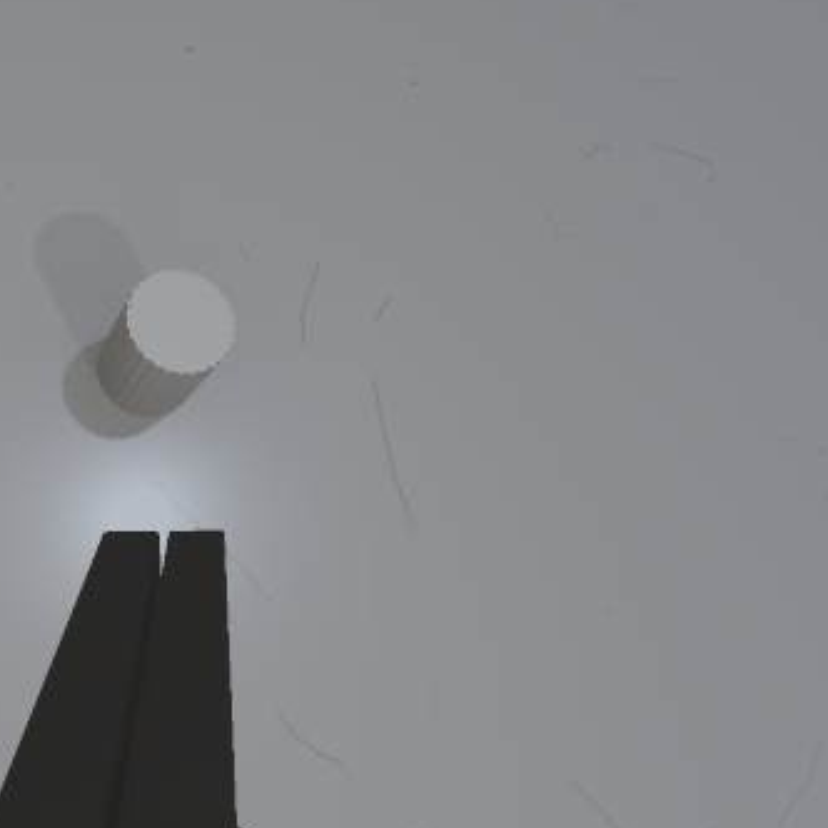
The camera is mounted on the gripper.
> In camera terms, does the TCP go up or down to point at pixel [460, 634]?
down
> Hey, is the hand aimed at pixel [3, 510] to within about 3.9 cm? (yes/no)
No.
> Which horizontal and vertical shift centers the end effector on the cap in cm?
left: 0.7 / up: 0.6
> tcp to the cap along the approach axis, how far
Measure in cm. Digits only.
8.6
